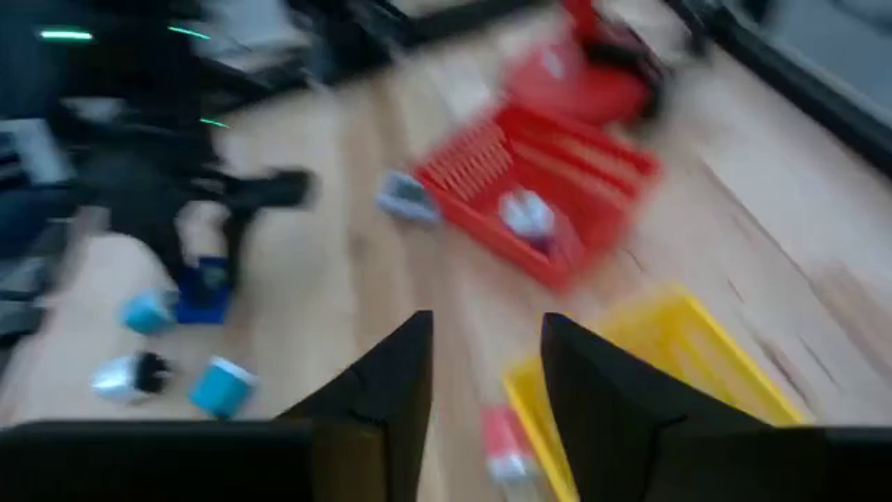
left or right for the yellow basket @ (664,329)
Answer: Right
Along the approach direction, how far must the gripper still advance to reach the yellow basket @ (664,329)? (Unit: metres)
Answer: Approx. 0.133 m
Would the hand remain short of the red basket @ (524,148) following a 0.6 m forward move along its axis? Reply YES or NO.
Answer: NO
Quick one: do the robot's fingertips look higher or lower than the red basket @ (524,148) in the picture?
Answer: Lower
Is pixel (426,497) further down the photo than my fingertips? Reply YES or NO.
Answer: YES
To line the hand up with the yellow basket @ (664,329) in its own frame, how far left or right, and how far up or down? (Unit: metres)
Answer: 0.115 m right and 0.078 m down
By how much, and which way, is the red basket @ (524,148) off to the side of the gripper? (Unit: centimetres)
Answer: 5.8 cm right
